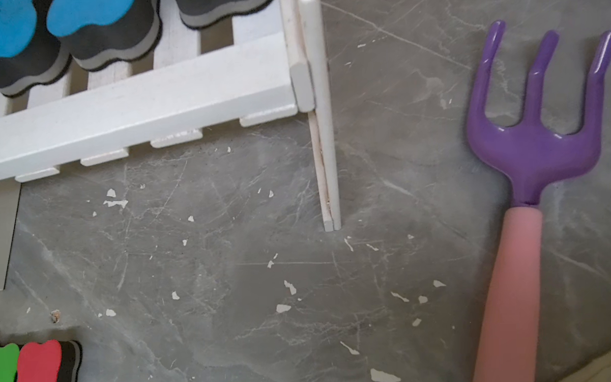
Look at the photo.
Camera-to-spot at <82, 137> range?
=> 0.115 m
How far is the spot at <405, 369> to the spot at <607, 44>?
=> 0.224 m
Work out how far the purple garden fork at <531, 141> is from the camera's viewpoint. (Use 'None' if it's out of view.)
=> 0.239 m
